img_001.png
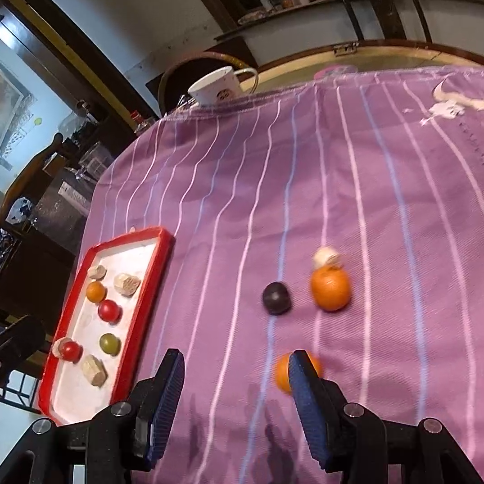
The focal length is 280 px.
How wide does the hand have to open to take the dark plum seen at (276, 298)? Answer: About 0.025m.
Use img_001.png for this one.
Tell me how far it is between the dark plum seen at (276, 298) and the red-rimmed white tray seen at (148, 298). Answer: About 0.163m.
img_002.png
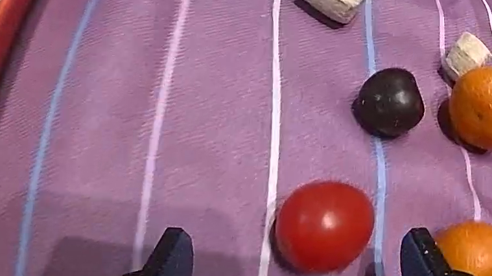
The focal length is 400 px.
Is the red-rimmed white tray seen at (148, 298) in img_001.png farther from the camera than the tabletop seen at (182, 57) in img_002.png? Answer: Yes.
